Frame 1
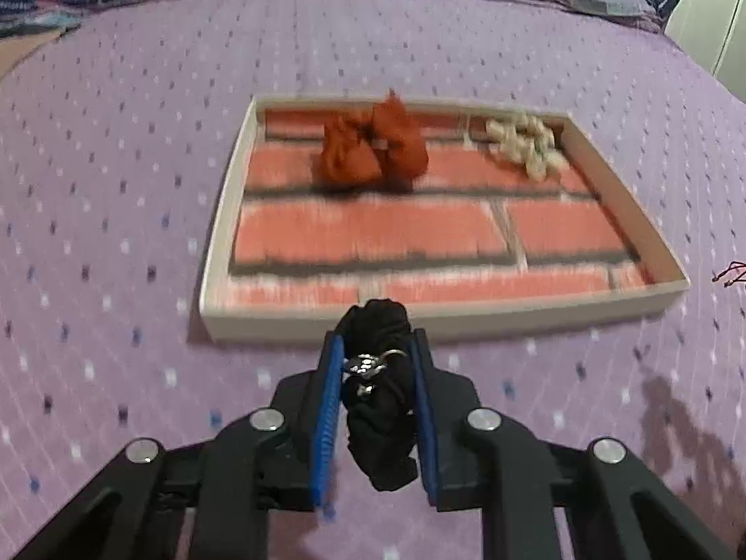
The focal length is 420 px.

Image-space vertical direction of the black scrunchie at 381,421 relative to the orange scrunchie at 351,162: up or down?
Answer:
Down
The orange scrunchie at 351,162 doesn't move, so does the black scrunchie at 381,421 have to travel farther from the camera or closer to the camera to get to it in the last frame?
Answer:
Farther
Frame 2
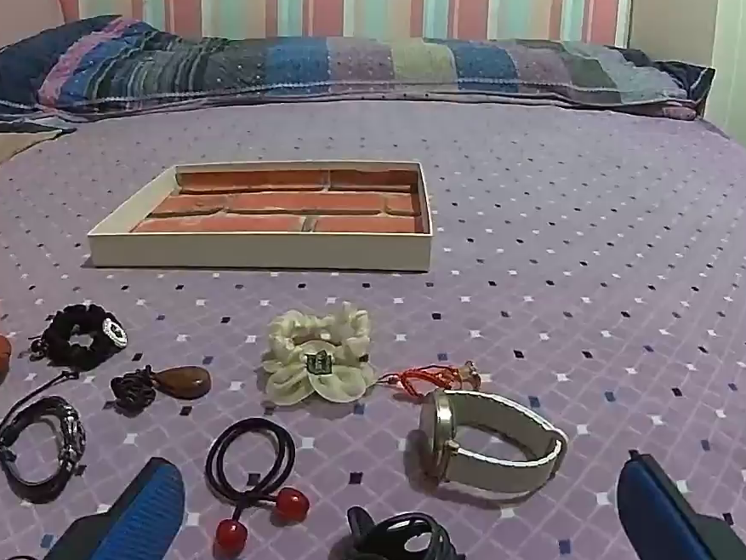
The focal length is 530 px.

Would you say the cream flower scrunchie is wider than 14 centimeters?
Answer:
No
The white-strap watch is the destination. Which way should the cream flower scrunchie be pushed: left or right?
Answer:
Right
